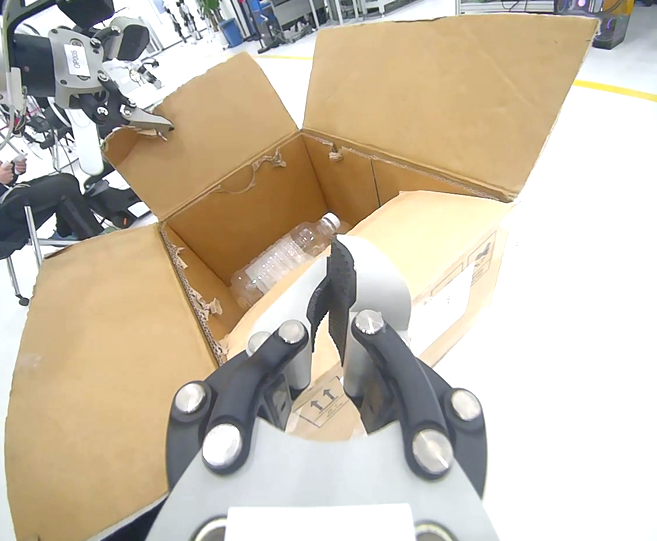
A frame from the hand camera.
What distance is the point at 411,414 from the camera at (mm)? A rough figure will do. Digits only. 64
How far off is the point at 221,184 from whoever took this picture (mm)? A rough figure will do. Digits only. 368
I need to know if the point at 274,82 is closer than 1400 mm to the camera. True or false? False
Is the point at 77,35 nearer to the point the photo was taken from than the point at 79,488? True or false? False
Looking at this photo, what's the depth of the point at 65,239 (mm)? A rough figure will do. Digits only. 1798
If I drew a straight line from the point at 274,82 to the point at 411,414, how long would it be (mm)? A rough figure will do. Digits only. 3885
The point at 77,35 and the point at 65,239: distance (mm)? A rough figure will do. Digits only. 2156
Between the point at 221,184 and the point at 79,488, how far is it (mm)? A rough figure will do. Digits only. 325
